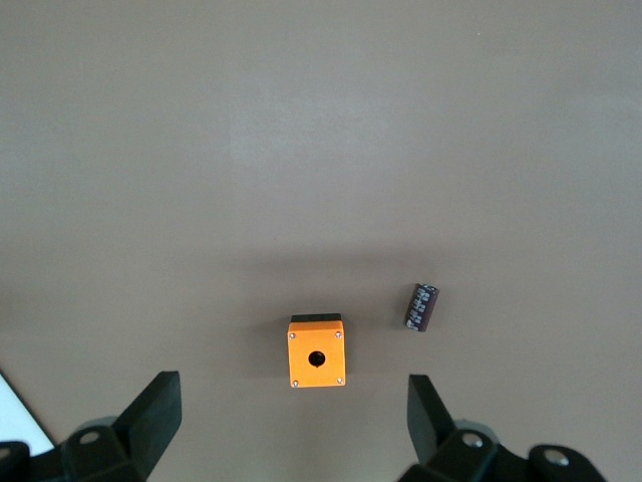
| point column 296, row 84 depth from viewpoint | 51 cm. |
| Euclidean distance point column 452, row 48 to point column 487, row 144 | 13 cm. |
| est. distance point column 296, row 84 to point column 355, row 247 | 23 cm. |
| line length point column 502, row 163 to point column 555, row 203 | 10 cm. |
